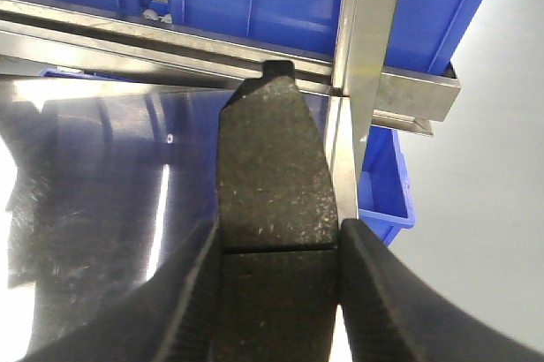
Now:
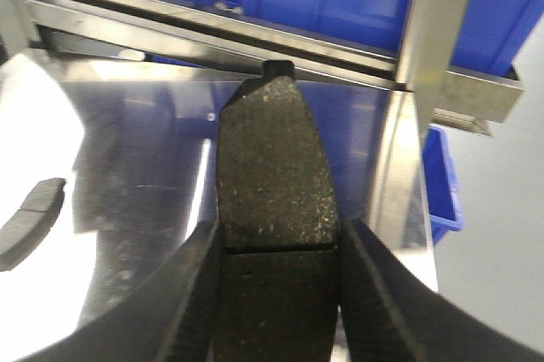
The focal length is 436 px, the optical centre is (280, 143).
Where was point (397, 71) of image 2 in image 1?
[334, 76]
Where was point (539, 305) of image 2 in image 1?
[495, 292]
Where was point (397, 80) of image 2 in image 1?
[335, 85]
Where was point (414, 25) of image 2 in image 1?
[346, 28]
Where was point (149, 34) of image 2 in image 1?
[69, 49]
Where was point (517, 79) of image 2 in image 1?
[455, 77]
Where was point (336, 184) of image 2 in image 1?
hidden
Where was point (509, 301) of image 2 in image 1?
[467, 291]
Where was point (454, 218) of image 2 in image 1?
[406, 215]
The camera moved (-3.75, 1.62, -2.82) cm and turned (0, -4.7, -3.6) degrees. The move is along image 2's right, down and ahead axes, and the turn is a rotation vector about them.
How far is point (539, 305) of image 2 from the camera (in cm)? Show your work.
In image 1: (495, 292)
Lens distortion: small
With the camera's turn undone = (495, 292) rotated by (0, 4.7, 3.6) degrees = (531, 314)
Shift in y = 314 − 305 = 9 px, too small to triangulate
Depth by eye ≈ 128.5 cm
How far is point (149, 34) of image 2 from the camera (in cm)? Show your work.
In image 1: (69, 49)
Lens distortion: small
With the camera's turn undone = (69, 49) rotated by (0, 4.7, 3.6) degrees = (118, 41)
Shift in x = 118 − 149 = -31 px
Pixels from centre = 118 − 280 = -162 px
Depth = (focal length × move right − pixels from centre × move ahead) ÷ shift = (436 × (-3.75) − (-162) × (-2.82)) ÷ (-31) = (-1635 − 456.84) ÷ (-31) = -2091.84 ÷ (-31) = 67.5 cm
